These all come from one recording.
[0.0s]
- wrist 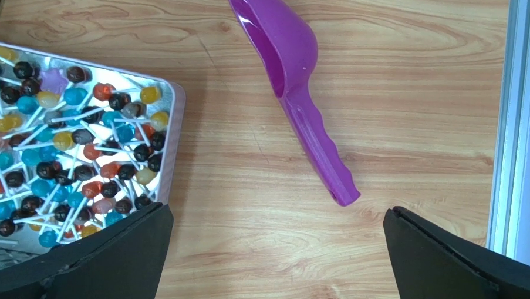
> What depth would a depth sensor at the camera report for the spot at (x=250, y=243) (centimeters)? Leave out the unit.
35.1
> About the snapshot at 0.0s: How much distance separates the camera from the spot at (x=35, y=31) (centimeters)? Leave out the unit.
32.1
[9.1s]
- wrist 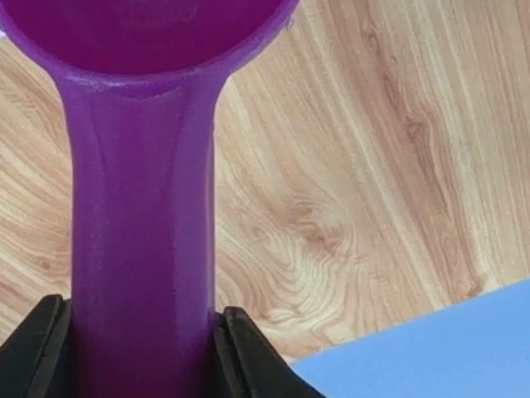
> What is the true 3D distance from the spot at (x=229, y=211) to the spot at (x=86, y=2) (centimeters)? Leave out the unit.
24.3
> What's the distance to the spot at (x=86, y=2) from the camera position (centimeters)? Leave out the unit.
9.8
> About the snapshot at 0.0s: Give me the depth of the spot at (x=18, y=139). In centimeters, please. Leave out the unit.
31.5
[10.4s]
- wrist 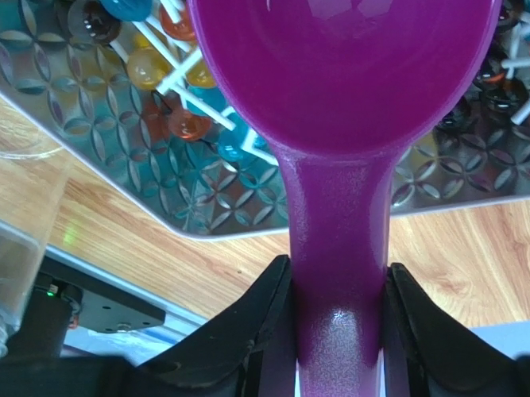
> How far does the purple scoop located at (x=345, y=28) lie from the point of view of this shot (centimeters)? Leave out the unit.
9.7
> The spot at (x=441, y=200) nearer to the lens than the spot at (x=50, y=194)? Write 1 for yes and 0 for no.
1
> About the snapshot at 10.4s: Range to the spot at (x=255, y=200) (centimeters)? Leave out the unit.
18.8
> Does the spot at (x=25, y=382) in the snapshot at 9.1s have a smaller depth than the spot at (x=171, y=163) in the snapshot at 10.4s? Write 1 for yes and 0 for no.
1
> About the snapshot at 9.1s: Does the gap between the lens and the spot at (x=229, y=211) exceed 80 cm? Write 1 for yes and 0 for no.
0
